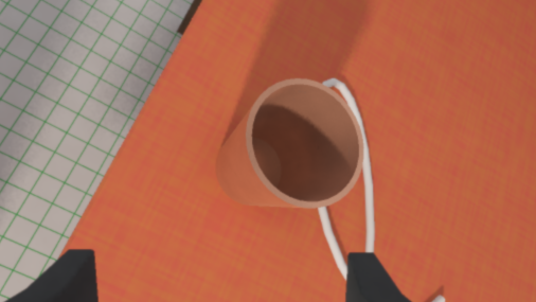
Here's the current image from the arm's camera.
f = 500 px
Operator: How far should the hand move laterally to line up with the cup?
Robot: 2.6 cm to the right
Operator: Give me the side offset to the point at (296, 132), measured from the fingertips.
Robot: 2.8 cm to the right
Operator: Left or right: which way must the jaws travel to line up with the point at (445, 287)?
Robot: Right
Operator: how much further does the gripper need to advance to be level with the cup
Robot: About 19.1 cm
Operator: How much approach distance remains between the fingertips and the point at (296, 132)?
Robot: About 18.4 cm
